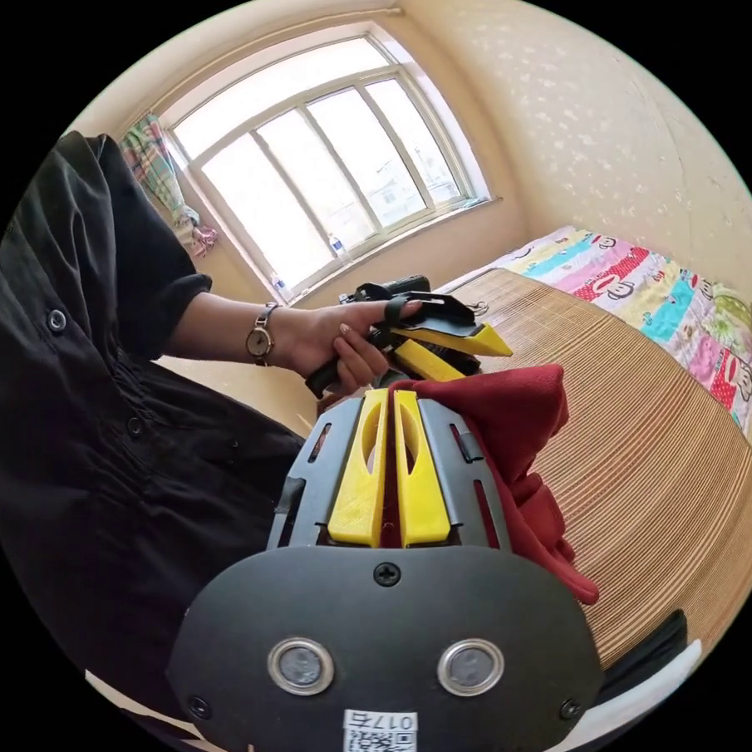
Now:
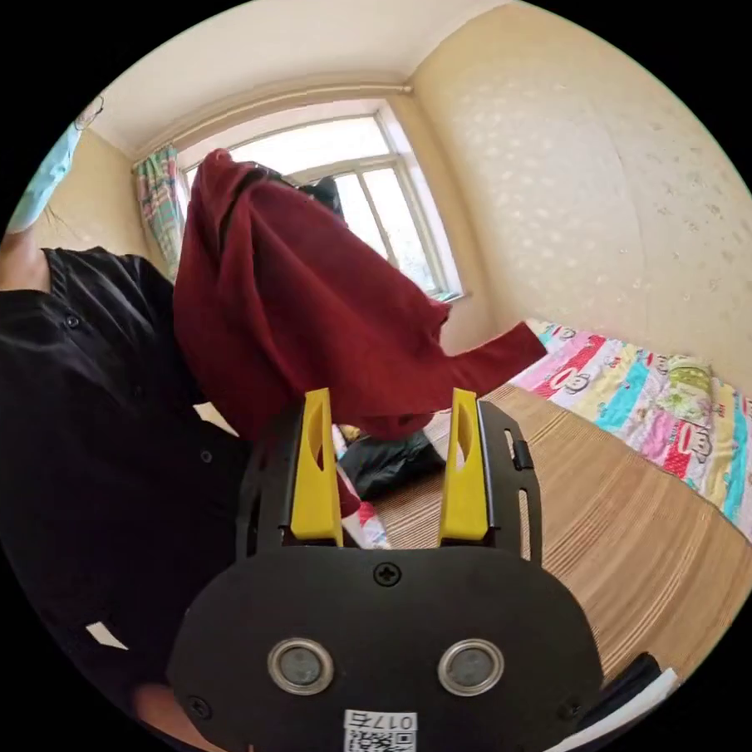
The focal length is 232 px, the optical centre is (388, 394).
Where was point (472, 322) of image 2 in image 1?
[504, 228]
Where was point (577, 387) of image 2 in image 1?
[621, 294]
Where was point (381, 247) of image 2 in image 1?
[394, 151]
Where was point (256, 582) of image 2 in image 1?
on the gripper
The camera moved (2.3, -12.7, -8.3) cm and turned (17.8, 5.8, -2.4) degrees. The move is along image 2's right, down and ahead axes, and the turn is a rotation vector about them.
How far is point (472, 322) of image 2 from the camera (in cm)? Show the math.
In image 1: (504, 228)
Lens distortion: too large to triangulate
Depth ≈ 199.9 cm
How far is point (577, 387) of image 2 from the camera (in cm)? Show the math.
In image 1: (621, 294)
Lens distortion: too large to triangulate
Depth ≈ 90.1 cm
